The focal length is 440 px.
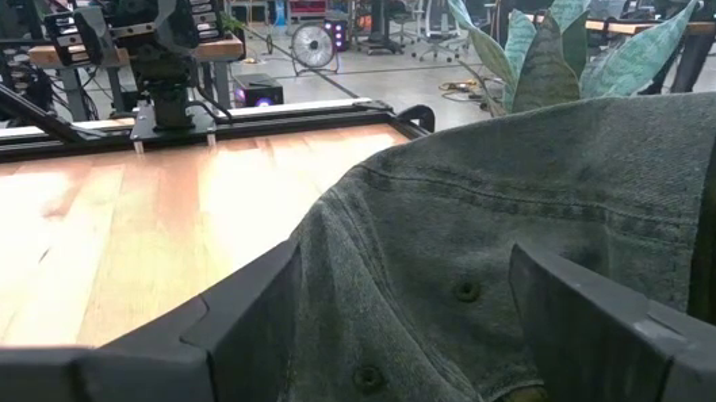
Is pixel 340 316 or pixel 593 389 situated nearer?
pixel 593 389

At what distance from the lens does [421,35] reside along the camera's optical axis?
197.03 inches

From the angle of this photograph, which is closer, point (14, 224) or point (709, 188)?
point (709, 188)

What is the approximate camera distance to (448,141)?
17.5 cm

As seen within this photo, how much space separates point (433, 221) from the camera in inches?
6.55

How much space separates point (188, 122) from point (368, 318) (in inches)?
25.52

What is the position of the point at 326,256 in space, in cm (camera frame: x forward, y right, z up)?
(14.8, -1.0, -1.9)

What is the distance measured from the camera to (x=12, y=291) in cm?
37.0

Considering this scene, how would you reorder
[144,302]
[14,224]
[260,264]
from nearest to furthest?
[260,264] < [144,302] < [14,224]

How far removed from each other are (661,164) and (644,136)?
0.011 m

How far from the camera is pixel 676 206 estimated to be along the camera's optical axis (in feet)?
0.434

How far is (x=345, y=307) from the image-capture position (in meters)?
0.143

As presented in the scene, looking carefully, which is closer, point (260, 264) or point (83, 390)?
point (83, 390)

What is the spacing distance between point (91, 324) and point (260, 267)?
1.041ft

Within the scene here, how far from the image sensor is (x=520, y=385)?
14.7 centimetres

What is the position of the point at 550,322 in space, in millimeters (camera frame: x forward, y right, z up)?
(87, 39, -25)

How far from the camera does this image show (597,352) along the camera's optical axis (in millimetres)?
73

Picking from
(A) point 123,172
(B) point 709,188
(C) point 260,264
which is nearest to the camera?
(C) point 260,264

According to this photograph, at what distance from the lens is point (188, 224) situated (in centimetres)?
47.6

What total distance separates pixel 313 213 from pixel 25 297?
0.343 meters

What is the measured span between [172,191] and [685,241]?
20.99 inches

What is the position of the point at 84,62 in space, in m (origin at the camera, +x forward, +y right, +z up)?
(0.495, -0.311, 0.157)

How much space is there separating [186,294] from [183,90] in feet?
1.366
